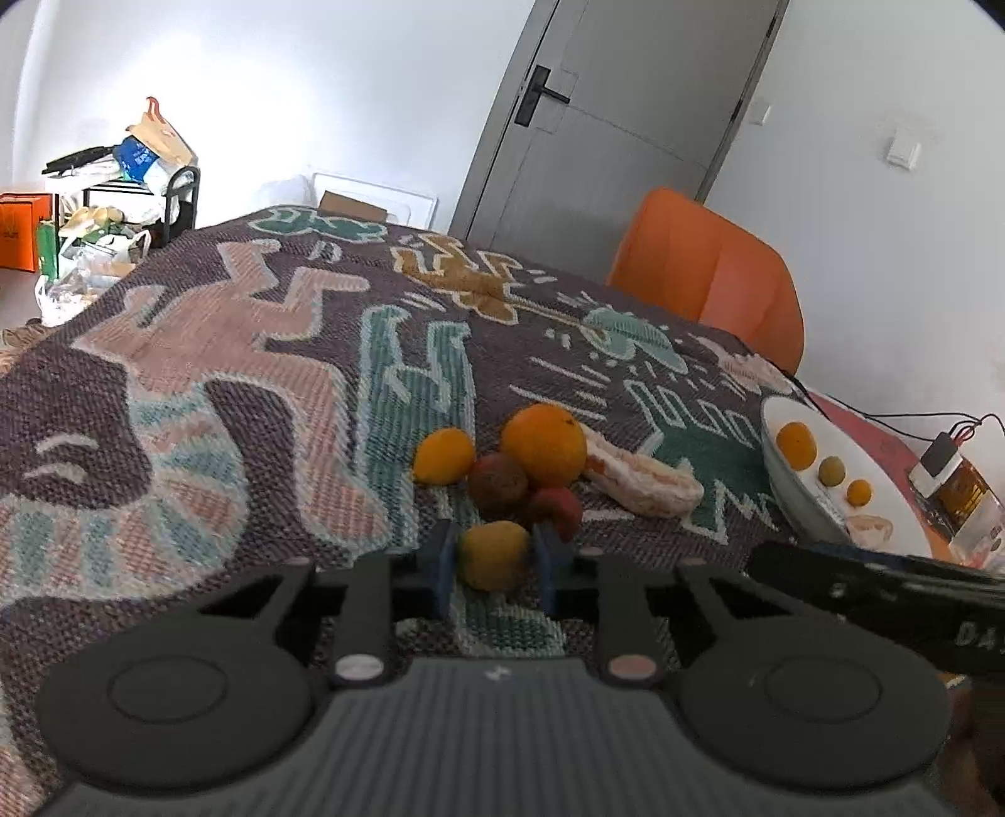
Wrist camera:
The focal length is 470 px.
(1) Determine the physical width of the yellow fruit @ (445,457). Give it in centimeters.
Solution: Close to 2.5 cm.
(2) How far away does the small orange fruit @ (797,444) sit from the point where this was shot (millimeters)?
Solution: 306 mm from the camera.
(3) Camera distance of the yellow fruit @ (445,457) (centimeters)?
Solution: It's 18.8 cm away.
